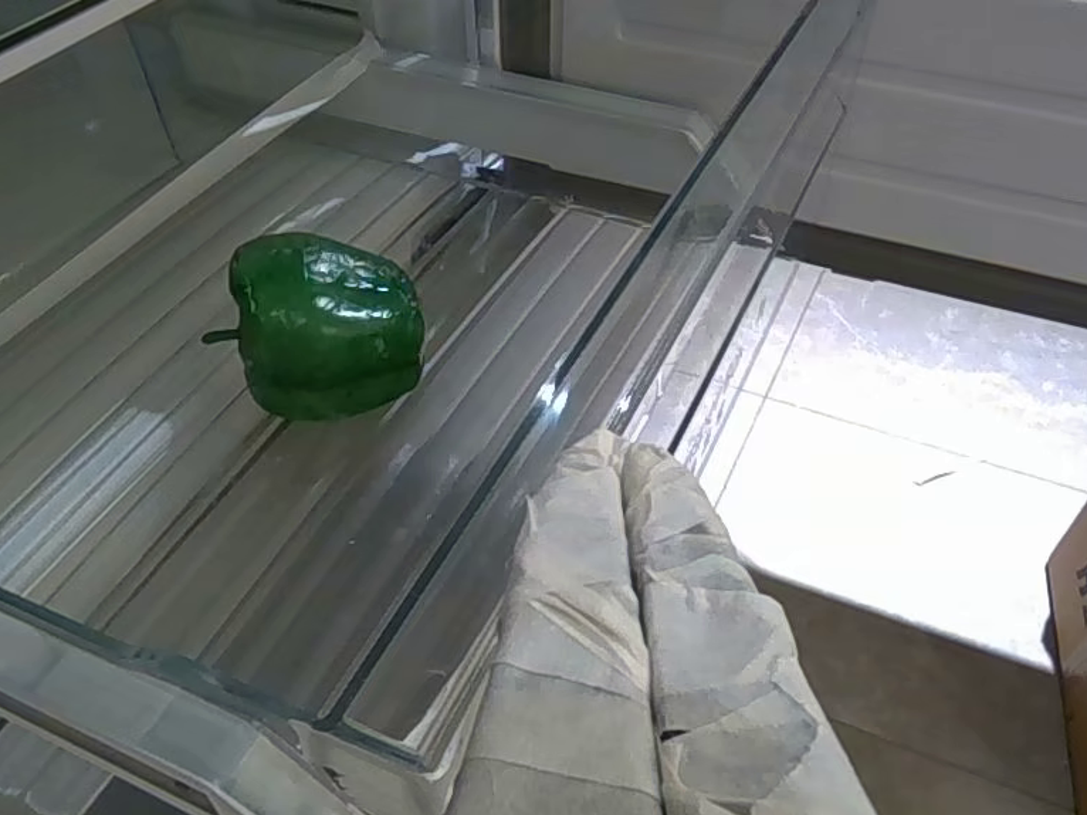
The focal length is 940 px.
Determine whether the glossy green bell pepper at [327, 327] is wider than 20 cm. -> No.
